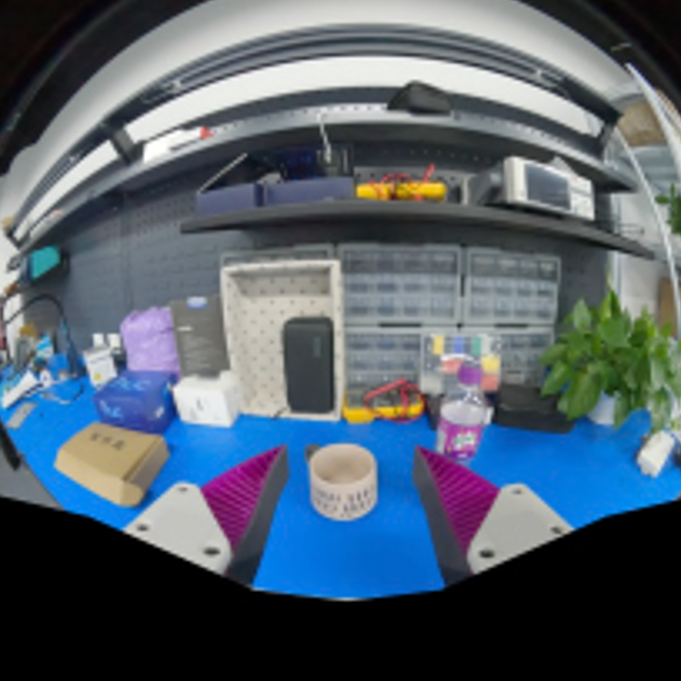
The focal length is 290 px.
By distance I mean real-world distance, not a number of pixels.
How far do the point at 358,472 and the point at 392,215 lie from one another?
45.8 centimetres

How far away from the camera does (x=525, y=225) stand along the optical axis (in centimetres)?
44.3

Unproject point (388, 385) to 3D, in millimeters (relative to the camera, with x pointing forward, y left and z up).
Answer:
(664, -111, -104)

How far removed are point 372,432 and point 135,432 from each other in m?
0.513

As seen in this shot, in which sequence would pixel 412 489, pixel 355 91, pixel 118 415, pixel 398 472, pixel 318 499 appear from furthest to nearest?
pixel 355 91 > pixel 118 415 > pixel 398 472 > pixel 412 489 > pixel 318 499

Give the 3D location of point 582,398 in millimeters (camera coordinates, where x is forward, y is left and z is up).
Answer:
(408, -467, -116)

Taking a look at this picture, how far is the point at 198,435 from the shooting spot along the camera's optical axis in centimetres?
57.7

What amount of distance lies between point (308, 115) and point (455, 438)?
26.23 inches

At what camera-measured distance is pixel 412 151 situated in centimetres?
65.1

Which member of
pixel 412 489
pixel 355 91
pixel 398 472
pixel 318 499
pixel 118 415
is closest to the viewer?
pixel 318 499

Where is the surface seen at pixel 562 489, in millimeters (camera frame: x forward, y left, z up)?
(344, -389, -266)

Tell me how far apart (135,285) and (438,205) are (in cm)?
103.7

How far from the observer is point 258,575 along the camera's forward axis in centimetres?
27.1

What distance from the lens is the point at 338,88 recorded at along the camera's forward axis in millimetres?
571

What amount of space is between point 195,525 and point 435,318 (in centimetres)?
63.9

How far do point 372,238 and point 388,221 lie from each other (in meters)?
0.065

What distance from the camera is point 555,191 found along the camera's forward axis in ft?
1.160

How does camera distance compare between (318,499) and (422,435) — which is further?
(422,435)

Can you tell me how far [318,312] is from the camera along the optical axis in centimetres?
64.3

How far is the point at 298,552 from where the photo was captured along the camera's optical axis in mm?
318

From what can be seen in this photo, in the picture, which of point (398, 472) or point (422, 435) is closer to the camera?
point (398, 472)

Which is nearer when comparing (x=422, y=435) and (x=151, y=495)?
(x=151, y=495)

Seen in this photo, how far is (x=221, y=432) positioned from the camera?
23.40 inches
